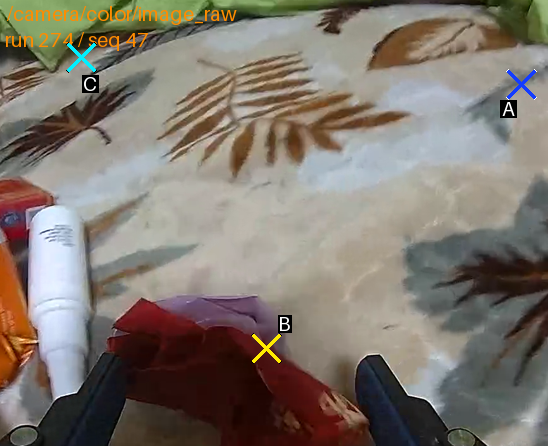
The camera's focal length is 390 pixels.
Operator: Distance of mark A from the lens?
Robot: approximately 9.2 in
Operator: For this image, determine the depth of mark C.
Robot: approximately 15.0 in
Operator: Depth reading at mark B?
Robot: approximately 3.8 in
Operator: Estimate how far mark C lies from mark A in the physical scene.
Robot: approximately 17.3 in
